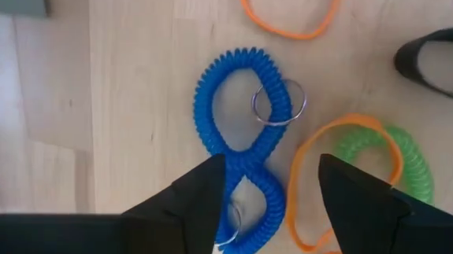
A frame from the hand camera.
Suppose two copies of the green coil seen at column 364, row 138 slid sideways at the same speed in opposite directions. Which way, left or right, is the one that exits the photo first going? right
If the green coil seen at column 364, row 138 slid straight toward the gripper, which way would it move across this image, right or left? left
